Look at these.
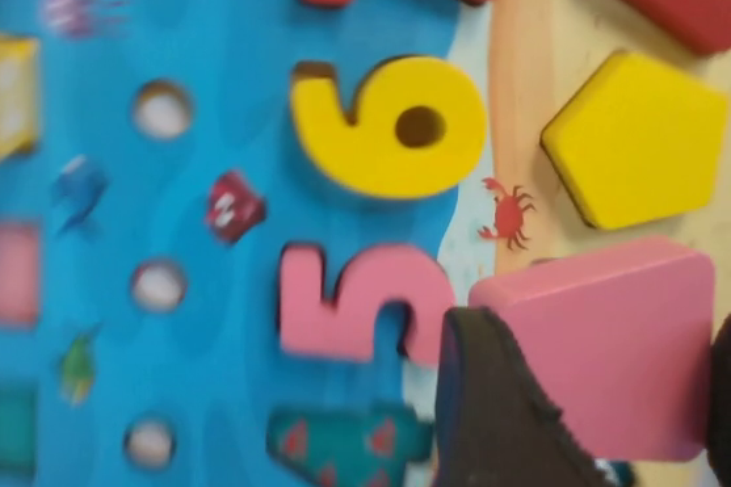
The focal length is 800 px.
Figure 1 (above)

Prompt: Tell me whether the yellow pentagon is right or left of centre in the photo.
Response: Right.

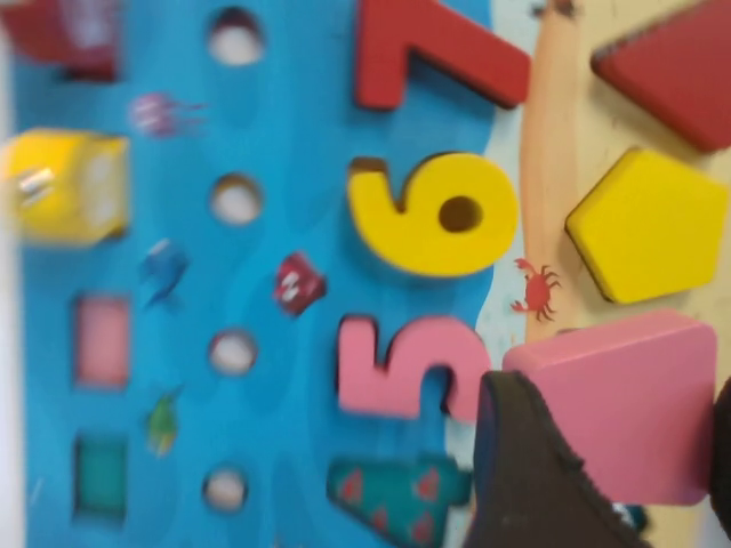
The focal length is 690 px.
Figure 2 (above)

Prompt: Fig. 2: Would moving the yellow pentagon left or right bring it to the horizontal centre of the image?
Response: Left.

